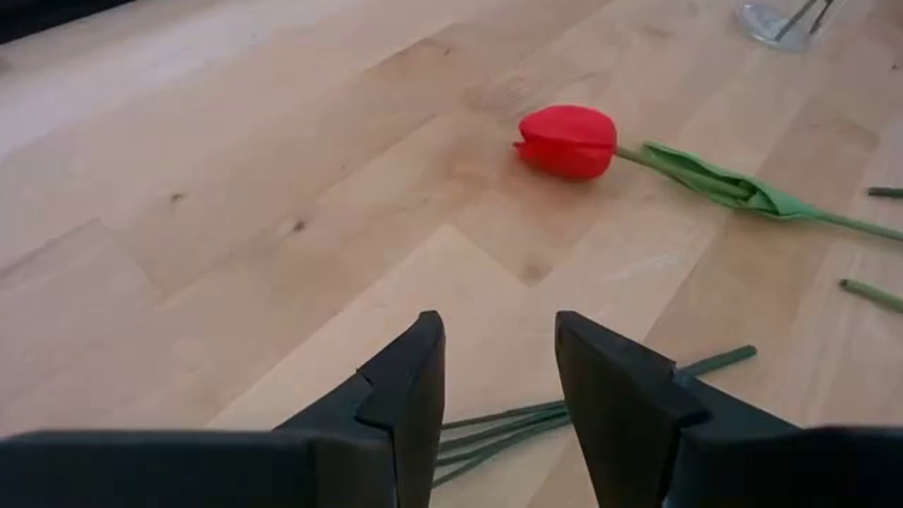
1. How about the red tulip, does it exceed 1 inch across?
yes
